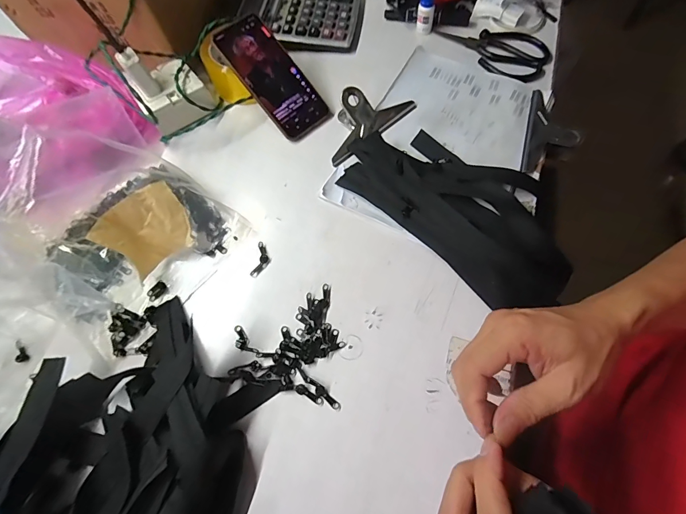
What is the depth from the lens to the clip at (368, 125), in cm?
50.0
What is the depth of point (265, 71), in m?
0.502
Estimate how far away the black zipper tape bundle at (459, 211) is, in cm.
44.7
